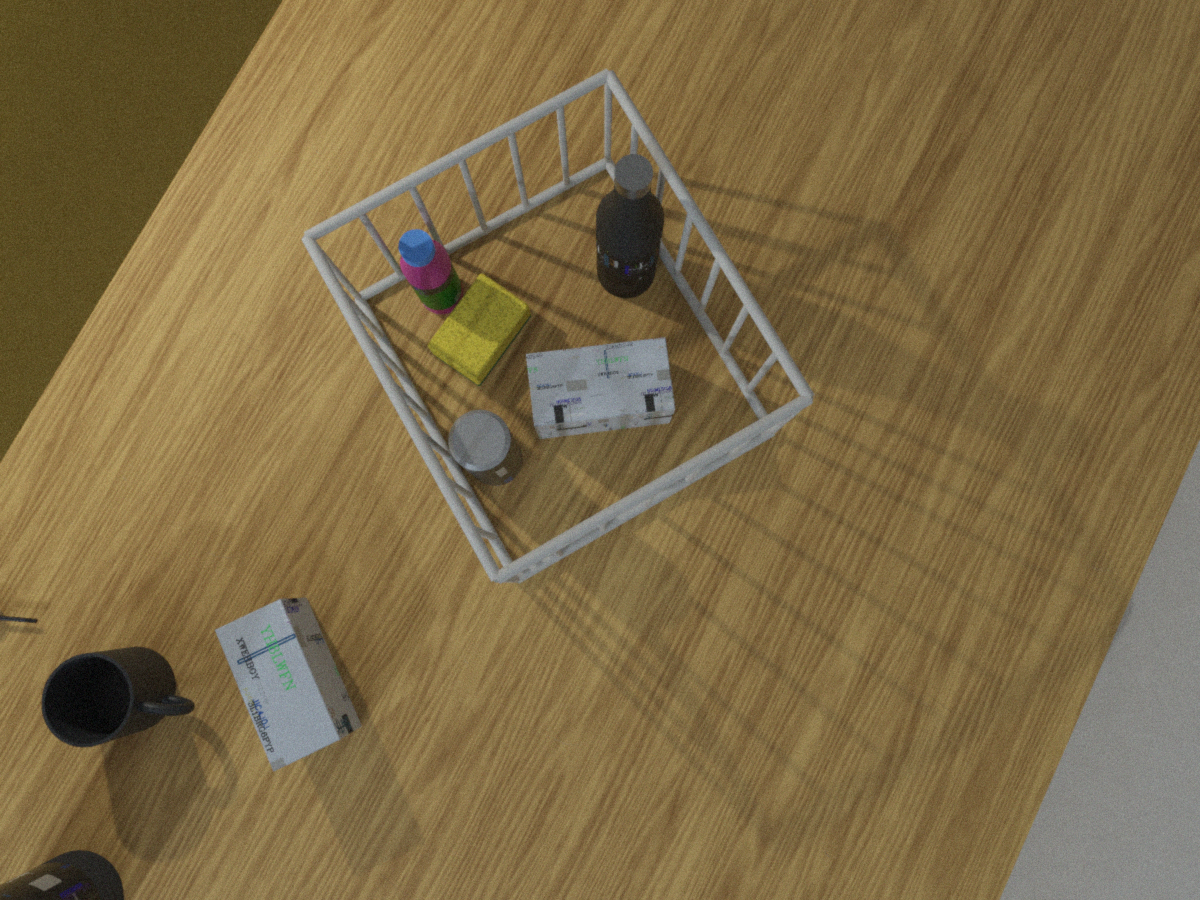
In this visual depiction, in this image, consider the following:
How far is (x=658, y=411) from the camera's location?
862 mm

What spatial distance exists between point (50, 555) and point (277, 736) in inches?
12.23

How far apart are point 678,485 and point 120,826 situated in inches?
24.30

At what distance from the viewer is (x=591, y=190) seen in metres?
0.971

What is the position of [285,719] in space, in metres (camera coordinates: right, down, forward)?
(-0.275, 0.236, 0.824)

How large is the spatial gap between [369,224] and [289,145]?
0.241m

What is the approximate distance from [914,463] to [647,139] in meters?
0.411

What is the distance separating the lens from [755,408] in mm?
928

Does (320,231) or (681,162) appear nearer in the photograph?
(320,231)

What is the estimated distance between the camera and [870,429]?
0.936 meters

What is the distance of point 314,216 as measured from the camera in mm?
968

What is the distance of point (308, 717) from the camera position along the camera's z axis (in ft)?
2.704

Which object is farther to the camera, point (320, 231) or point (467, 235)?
point (467, 235)

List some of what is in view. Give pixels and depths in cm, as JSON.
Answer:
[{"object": "sponge", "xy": [480, 329], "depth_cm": 91.3}, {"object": "bottle", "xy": [430, 272], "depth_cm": 84.6}]

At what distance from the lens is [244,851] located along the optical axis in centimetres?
88.1

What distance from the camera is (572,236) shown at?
964 millimetres

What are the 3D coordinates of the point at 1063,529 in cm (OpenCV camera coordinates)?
(45.4, 7.8, 92.1)

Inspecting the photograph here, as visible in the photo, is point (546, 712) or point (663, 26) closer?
point (546, 712)
